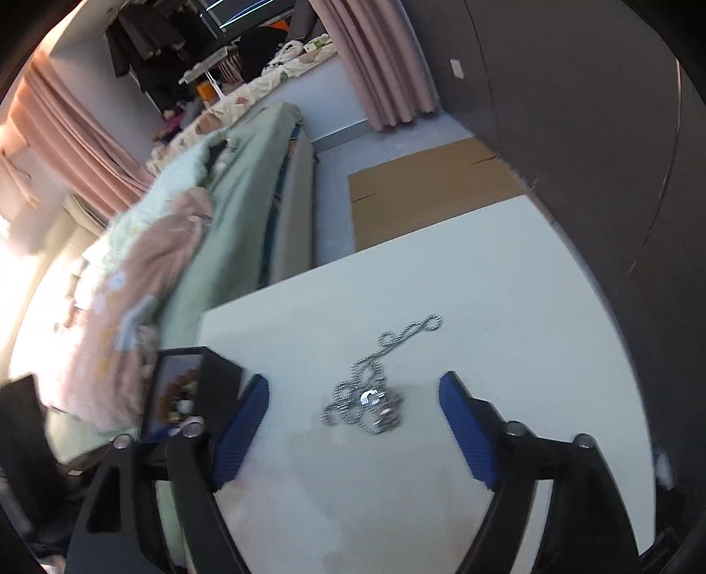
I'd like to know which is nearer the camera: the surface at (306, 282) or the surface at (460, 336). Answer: the surface at (460, 336)
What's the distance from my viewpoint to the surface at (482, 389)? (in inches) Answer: 6.9 inches
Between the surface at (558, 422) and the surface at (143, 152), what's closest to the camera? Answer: the surface at (558, 422)
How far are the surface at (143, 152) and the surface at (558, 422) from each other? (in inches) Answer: 100.7 inches
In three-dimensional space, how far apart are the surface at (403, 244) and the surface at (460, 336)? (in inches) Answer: 4.6 inches
